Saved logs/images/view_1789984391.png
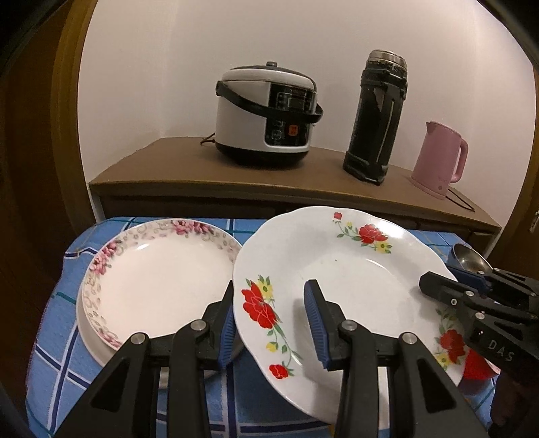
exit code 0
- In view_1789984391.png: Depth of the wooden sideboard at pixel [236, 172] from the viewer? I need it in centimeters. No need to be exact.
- Around 36 cm
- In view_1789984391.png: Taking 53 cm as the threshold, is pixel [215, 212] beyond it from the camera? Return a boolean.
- False
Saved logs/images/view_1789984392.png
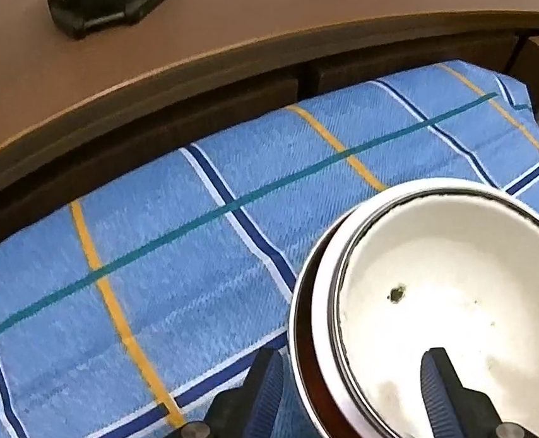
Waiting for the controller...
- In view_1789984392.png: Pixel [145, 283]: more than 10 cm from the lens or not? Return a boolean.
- True
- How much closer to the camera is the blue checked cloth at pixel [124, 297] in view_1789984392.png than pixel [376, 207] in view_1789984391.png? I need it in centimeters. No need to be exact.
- 18 cm
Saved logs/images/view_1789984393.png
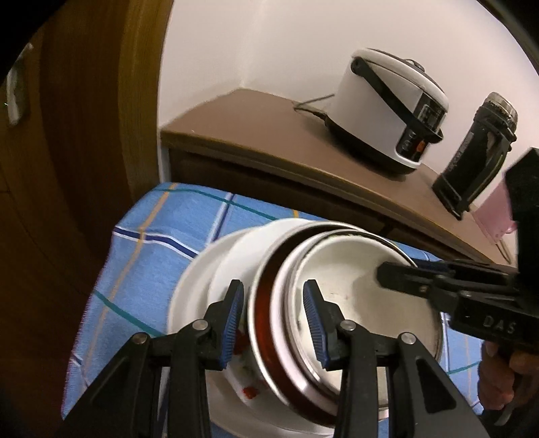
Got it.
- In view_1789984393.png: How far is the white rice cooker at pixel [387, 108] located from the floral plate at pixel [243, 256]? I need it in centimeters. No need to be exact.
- Around 29 cm
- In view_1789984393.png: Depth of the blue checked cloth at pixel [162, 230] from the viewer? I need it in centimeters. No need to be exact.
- Around 18 cm
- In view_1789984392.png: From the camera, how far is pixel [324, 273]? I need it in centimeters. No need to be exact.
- Around 13 cm
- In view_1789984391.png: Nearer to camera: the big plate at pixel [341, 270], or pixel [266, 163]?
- The big plate at pixel [341, 270]
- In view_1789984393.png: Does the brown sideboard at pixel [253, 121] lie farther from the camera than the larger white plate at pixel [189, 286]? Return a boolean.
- True
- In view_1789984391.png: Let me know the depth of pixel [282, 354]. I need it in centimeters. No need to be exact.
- Around 9 cm
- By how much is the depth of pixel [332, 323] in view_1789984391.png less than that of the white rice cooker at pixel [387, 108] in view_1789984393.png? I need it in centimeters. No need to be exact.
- 15 cm
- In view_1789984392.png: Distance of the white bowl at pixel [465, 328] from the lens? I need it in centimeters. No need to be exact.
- Around 15 cm
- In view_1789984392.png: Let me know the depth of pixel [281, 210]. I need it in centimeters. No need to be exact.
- Around 21 cm
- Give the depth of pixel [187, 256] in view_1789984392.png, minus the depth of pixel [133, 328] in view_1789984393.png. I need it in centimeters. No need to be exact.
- 8 cm
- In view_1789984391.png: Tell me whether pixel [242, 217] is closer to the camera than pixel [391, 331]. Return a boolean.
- False
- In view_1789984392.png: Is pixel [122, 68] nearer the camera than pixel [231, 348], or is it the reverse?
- Pixel [231, 348]
